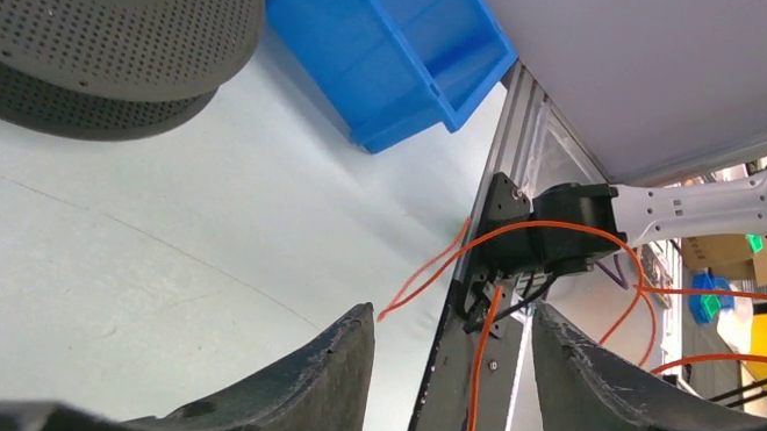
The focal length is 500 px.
Which sideways direction, as seen in the image, moves the gripper toward the dark grey perforated spool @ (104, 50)?
Answer:
left
Which side of the blue bin @ (391, 33) is the dark grey perforated spool on in the image, left or right?
Answer:
left
Is 8 centimeters forward too short, in the sense that the gripper's fingertips would stop short of the dark grey perforated spool?
Answer:
yep
